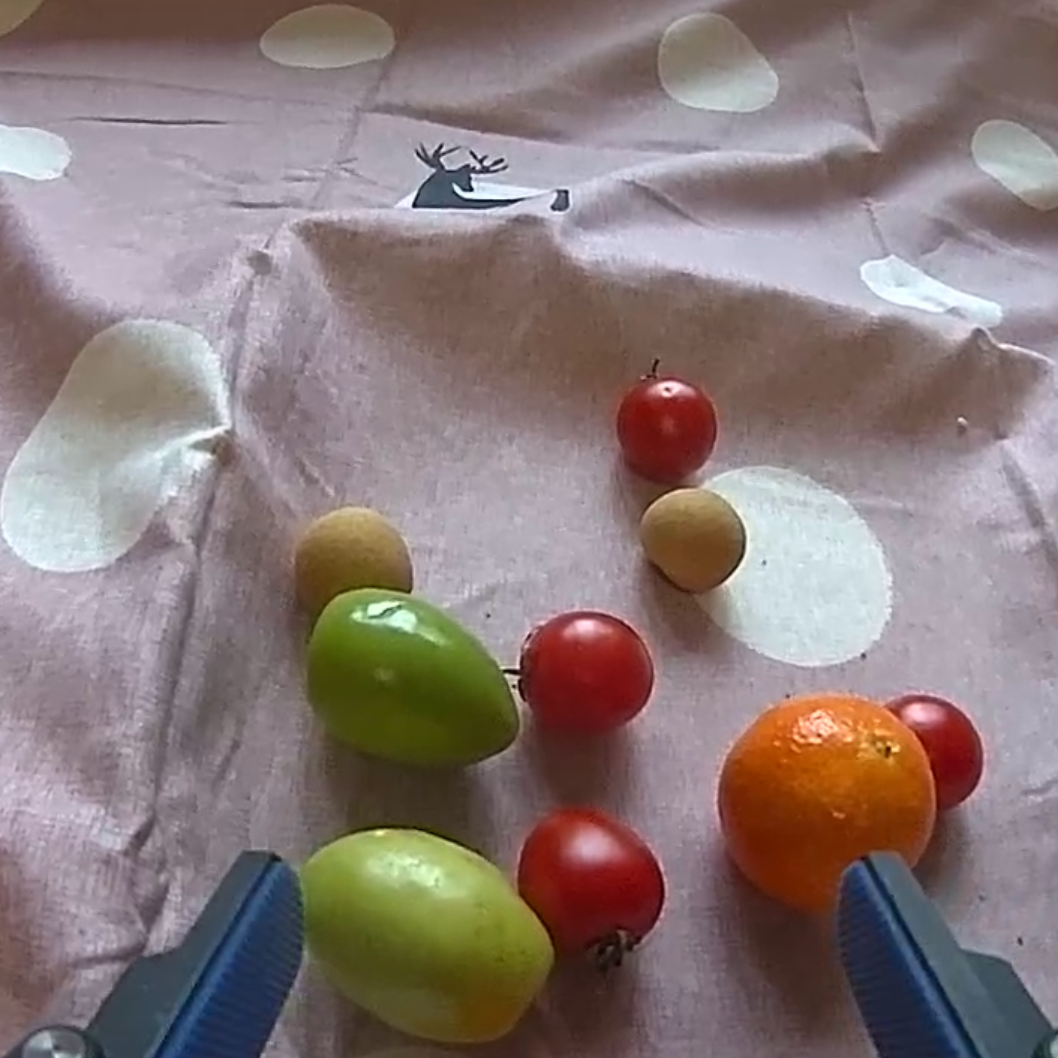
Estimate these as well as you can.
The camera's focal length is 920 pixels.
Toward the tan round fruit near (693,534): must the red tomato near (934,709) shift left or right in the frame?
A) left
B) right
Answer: A
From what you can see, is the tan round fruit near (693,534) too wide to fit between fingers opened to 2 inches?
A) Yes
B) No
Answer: B
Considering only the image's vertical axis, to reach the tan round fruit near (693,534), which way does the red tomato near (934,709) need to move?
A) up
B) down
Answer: A
